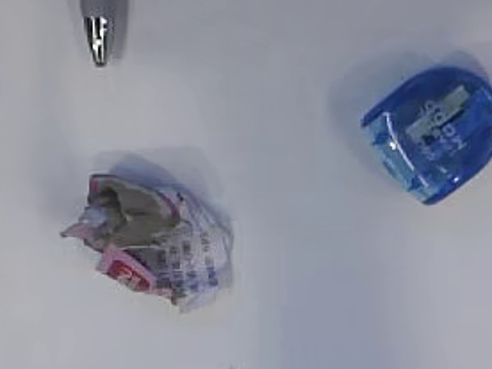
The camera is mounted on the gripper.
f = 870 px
[INFO] the blue sharpener width (real): 4 cm
[INFO] distance from camera to the blue sharpener: 27 cm
